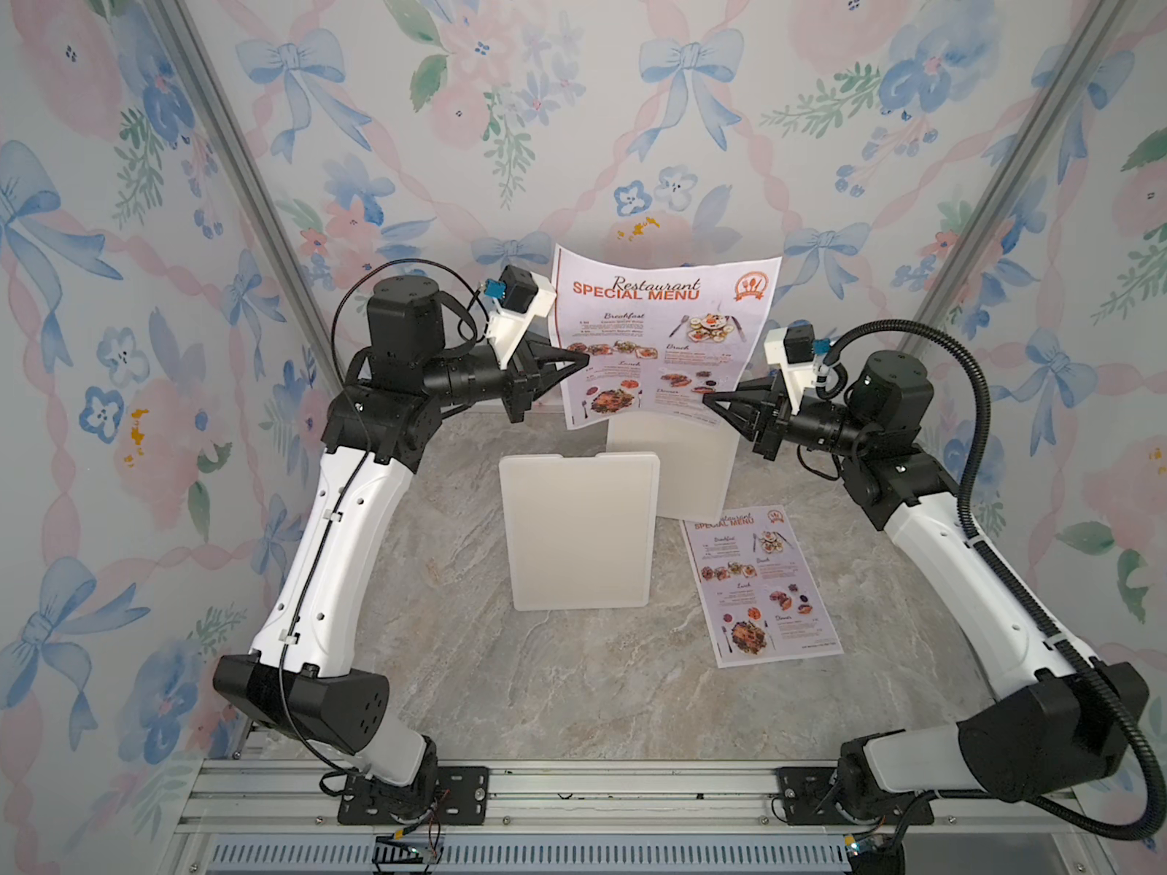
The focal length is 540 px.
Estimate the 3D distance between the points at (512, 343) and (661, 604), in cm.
58.8
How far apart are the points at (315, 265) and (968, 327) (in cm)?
118.7
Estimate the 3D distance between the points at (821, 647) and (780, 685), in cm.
10.3
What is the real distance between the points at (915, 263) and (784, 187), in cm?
30.6
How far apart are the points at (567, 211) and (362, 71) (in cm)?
34.9
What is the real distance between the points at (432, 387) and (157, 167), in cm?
52.6
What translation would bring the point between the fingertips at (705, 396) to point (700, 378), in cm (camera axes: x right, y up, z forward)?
-1.5, 1.6, -3.9
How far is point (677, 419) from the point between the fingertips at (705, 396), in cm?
6.1
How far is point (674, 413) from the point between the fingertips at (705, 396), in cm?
6.1
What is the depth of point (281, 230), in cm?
92.9
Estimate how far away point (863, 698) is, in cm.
84.6
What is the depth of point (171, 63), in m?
0.721
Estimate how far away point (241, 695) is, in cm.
40.5
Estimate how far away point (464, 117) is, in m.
0.815
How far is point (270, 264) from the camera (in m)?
0.948
